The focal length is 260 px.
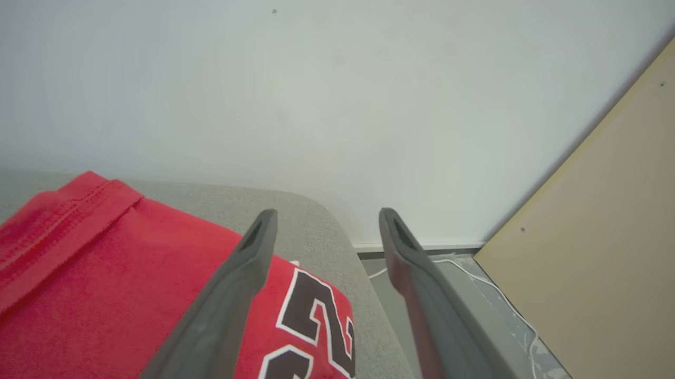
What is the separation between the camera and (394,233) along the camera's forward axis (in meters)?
0.09

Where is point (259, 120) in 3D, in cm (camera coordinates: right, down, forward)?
(-11.3, -12.6, 37.7)

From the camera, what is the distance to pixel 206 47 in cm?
31.1

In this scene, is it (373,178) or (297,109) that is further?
(373,178)

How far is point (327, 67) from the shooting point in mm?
356

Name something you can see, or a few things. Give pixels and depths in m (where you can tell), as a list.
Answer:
- leaning beige board (606, 237)
- white wall (338, 106): 0.390 m
- thin white cable (469, 274)

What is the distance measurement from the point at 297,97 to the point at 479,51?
28.6 centimetres

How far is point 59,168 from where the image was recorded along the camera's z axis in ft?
1.14

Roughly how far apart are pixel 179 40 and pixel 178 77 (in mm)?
42

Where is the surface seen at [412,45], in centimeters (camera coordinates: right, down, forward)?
(10.6, -22.8, 36.3)

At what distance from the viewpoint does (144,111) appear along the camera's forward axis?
334mm

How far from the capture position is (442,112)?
1.428 ft

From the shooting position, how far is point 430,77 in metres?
0.40

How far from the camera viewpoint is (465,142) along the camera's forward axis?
492 mm

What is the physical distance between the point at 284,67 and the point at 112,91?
0.706ft

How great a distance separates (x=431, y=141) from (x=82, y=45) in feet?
1.64

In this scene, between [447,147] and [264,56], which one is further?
[447,147]

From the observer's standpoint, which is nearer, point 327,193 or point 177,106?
point 177,106
